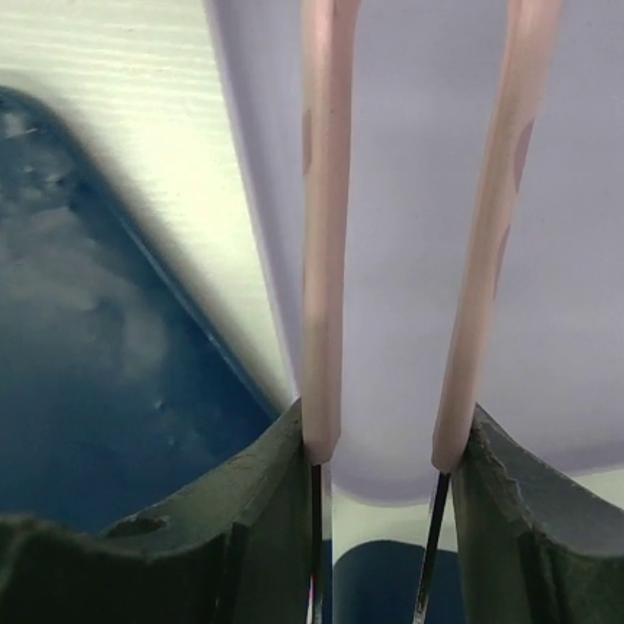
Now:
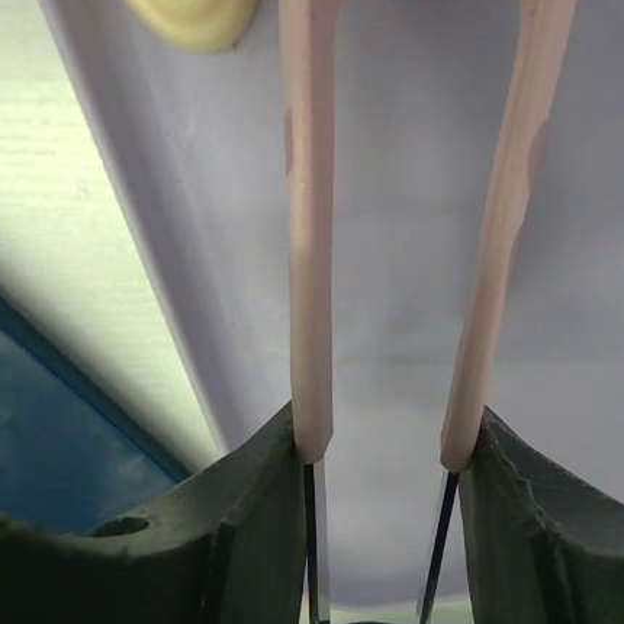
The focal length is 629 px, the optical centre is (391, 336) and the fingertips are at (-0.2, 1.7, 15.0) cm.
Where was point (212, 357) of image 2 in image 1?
[285, 274]
